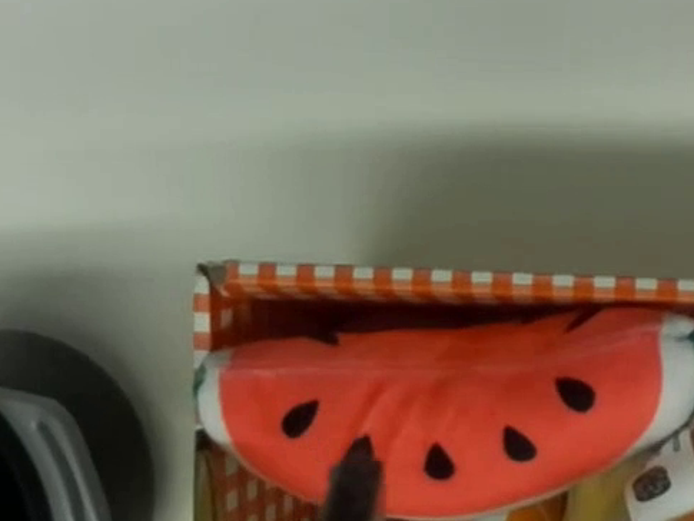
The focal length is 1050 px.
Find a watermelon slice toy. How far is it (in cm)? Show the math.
Position in the image: (502, 410)
Edge pixels: (447, 330), (465, 518)
Apparent span = √((465 − 447)² + (518 − 330)²) = 189 px
Actual span ≈ 5.2 cm
Depth = focal length × actual span ÷ apparent span = 1050 × 5.2 ÷ 189 = 28.9 cm
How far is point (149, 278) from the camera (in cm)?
38.5
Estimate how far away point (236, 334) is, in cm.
29.6
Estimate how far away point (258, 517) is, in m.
0.318
